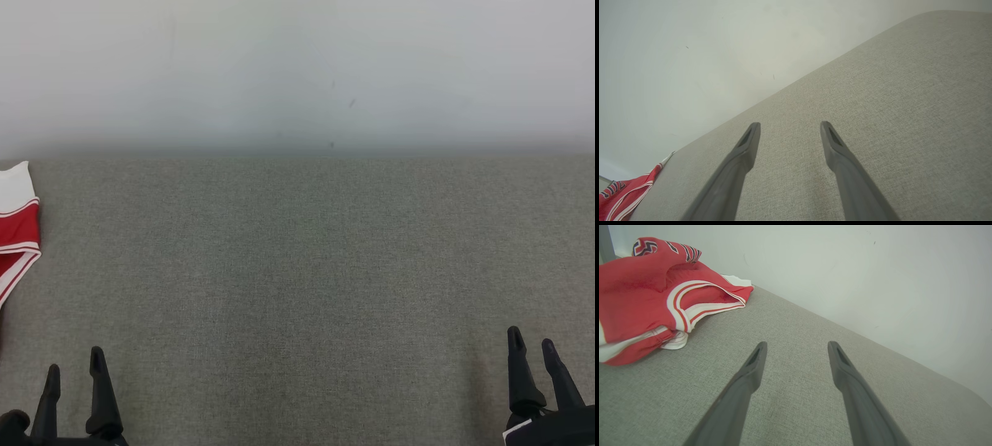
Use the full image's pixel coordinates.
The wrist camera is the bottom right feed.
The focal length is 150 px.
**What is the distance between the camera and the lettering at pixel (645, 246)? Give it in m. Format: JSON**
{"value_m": 0.202}

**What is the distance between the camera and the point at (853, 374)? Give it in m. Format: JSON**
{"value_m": 0.078}

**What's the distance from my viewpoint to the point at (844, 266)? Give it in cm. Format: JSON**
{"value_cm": 51.7}

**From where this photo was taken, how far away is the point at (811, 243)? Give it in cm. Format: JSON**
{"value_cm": 50.0}

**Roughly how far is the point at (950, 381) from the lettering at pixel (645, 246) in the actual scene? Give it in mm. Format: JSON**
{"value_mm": 807}

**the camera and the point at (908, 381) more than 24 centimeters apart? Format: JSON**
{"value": true}

